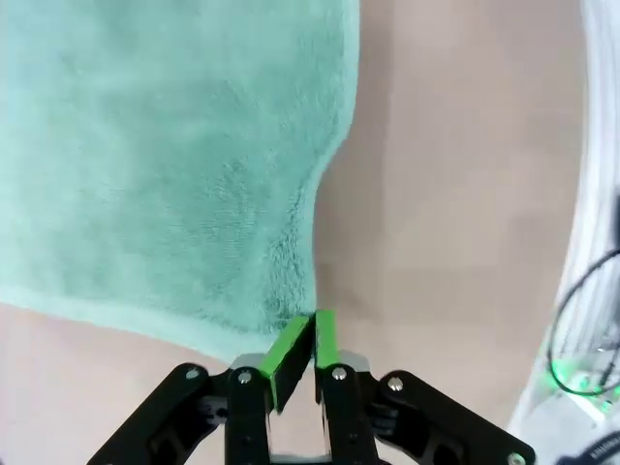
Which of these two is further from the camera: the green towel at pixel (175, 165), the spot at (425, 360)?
The spot at (425, 360).
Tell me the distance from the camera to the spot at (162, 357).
About 8.6 in.
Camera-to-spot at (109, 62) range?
About 6.2 in.
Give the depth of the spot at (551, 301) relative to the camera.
About 8.0 in.
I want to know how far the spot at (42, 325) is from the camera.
About 8.5 in.
